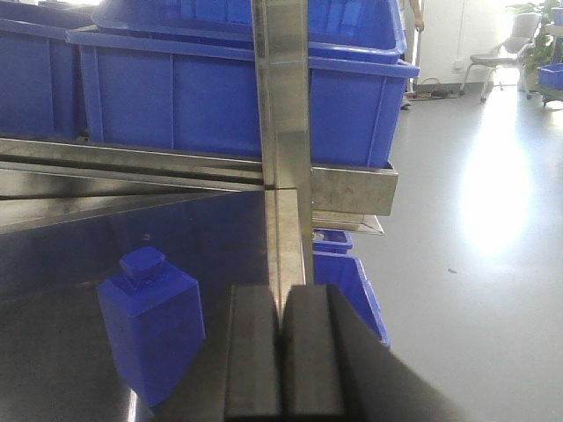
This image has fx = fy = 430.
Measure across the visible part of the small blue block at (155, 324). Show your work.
True size ≈ 6.6 cm
Edges: (108, 336), (202, 313)
Size in pixels = √((202 − 108)² + (336 − 313)²) = 97 px
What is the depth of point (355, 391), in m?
0.07
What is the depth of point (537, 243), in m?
1.91
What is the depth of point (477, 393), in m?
1.22
